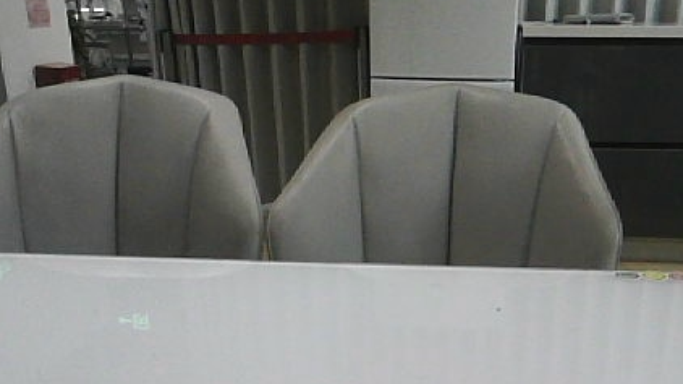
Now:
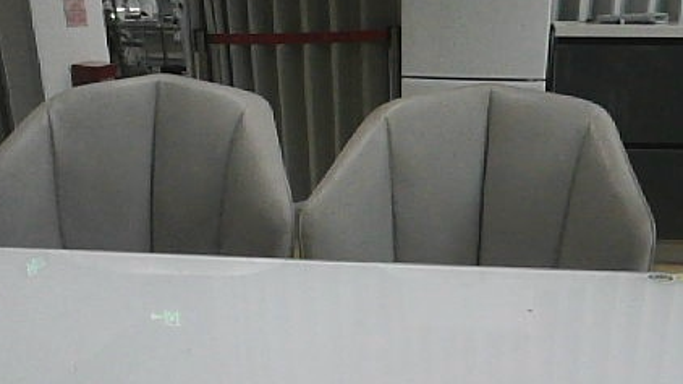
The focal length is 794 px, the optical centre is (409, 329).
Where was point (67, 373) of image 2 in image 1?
[29, 379]
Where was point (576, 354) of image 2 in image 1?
[545, 352]
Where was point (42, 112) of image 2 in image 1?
[3, 114]
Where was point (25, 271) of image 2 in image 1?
out of view
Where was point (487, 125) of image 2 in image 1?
[455, 125]
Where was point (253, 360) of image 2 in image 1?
[220, 363]
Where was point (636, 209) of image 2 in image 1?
[603, 208]
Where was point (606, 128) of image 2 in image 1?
[571, 128]
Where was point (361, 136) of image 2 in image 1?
[329, 137]
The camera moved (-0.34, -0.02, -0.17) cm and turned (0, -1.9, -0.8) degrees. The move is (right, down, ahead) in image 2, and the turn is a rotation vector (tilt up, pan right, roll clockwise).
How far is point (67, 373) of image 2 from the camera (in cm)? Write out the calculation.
Same point in image 1: (29, 379)
Lens distortion: small
Without the rotation = (29, 379) rotated by (0, 1.9, 0.8) degrees = (60, 373)
Disparity in x = 60 - 67 = -7 px, too small to triangulate
Estimated depth ≈ 63.1 cm
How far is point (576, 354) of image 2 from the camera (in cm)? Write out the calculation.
Same point in image 1: (545, 352)
Lens distortion: small
Without the rotation = (545, 352) rotated by (0, 1.9, 0.8) degrees = (572, 354)
Disparity in x = 572 - 576 = -4 px, too small to triangulate
Estimated depth ≈ 67.4 cm
